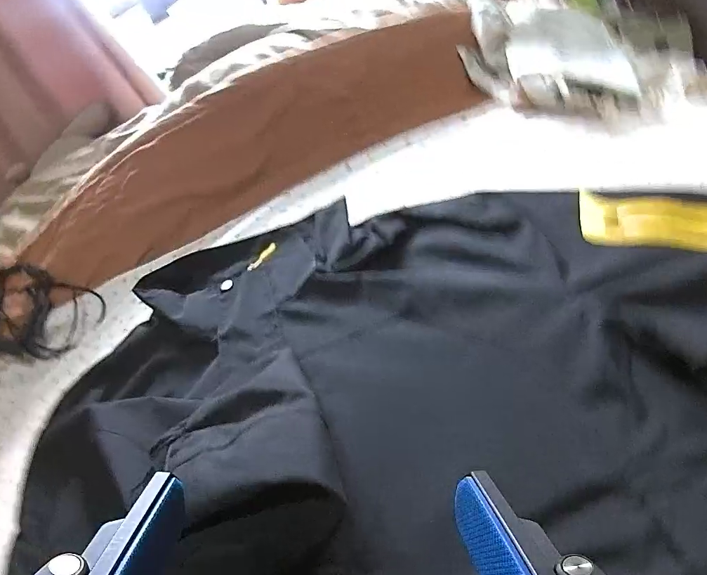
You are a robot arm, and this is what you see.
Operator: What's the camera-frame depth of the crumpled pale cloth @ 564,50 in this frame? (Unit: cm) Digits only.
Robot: 49.8
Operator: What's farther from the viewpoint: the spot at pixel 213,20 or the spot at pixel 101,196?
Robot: spot at pixel 213,20
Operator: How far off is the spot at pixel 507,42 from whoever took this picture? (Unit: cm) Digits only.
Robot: 56.5
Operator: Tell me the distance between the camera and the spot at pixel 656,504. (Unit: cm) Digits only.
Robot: 13.9
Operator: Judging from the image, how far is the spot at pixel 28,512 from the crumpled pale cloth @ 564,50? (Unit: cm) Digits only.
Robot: 84.1
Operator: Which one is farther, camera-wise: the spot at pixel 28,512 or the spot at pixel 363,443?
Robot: spot at pixel 28,512
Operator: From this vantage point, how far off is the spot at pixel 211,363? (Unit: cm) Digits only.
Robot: 33.7
